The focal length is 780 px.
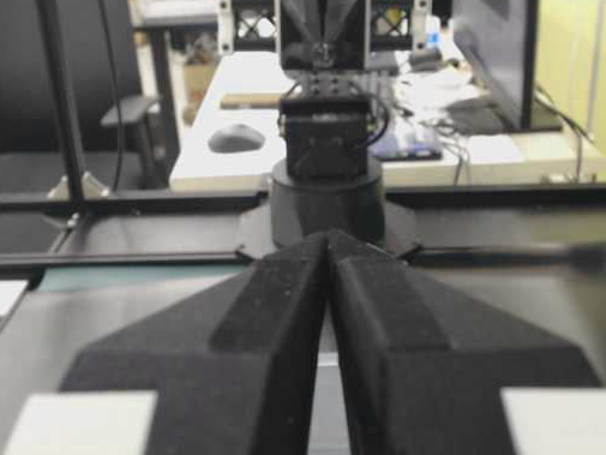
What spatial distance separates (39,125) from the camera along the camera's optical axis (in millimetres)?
1567

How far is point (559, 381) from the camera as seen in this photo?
7.9cm

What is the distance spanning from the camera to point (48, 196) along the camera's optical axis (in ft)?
2.913

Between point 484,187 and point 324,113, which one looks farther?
point 484,187

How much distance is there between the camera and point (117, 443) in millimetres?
74

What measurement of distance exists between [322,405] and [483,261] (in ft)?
0.933

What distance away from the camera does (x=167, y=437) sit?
0.259ft

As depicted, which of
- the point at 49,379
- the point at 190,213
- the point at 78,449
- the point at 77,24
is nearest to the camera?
the point at 78,449

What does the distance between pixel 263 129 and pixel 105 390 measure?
3.722 ft

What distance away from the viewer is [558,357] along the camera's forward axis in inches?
3.23

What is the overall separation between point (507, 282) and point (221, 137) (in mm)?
549

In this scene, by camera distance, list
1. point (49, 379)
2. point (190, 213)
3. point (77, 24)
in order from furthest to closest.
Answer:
point (77, 24), point (190, 213), point (49, 379)

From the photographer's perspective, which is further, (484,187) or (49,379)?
(484,187)

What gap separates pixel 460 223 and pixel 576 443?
78.2 centimetres

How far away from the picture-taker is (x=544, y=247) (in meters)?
0.776

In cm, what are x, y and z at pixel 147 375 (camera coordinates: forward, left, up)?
(8.2, 1.6, -1.5)

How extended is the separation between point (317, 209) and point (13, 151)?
1.050 metres

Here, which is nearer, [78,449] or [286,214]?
[78,449]

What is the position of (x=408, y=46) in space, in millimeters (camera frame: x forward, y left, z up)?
(628, -85, 146)

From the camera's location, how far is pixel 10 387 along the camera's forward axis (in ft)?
2.020

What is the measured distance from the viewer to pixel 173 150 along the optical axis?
75.89 inches

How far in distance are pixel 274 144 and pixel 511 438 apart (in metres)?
1.082

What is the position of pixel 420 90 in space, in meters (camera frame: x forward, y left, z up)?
(1.388, -0.210, 0.244)
